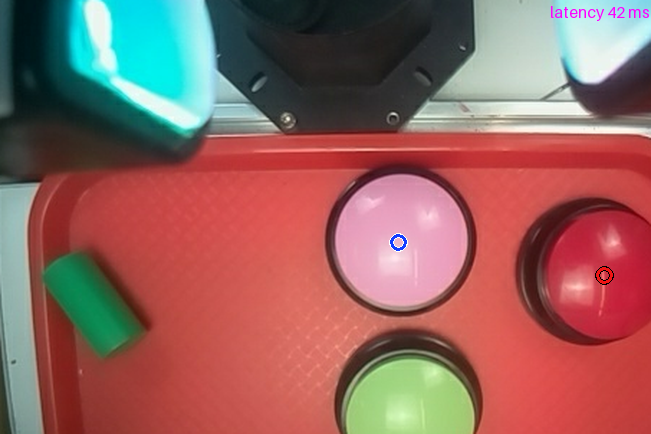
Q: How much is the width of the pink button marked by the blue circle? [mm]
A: roughly 79 millimeters
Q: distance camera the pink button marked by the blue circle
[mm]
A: roughly 250 millimeters
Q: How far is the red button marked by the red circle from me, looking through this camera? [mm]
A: roughly 246 millimeters
